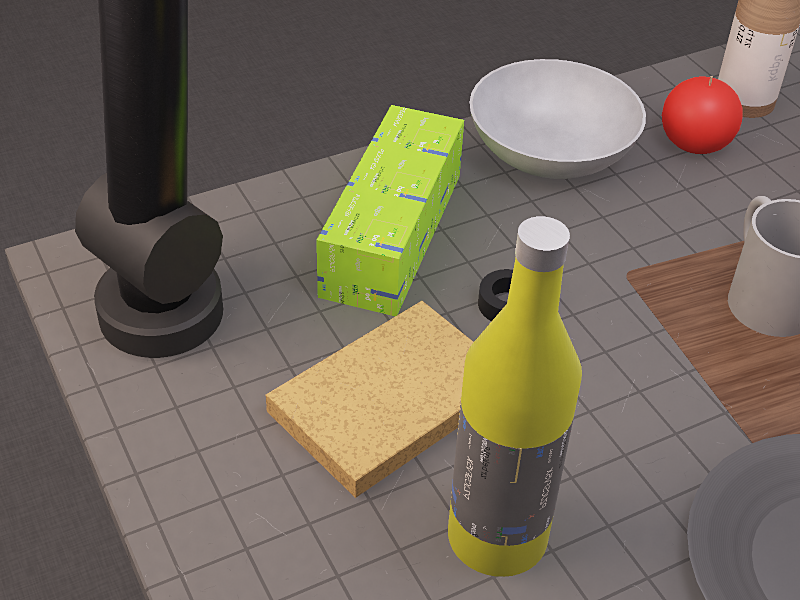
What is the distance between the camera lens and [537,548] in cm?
86.1

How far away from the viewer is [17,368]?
1894mm

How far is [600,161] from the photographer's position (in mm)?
1150

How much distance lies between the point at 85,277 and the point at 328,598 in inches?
15.97

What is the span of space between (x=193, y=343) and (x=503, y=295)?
0.929 feet

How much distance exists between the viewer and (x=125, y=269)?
3.116ft

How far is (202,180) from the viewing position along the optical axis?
7.383ft

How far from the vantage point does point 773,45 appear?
1233 mm

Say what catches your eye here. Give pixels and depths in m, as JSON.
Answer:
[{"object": "box", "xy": [389, 211], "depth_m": 1.053}]

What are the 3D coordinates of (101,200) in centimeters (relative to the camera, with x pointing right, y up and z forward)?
(-24.2, 8.1, 96.0)

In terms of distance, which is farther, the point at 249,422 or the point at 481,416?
the point at 249,422

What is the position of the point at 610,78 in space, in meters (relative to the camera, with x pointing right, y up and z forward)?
(0.222, 0.234, 1.248)

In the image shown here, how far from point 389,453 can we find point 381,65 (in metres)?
1.747

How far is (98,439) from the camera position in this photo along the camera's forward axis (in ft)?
3.115

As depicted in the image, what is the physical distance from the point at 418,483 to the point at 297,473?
9.5 centimetres

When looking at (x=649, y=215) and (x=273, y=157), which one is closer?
(x=649, y=215)

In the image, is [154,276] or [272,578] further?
[154,276]

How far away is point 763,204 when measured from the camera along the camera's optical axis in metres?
1.040
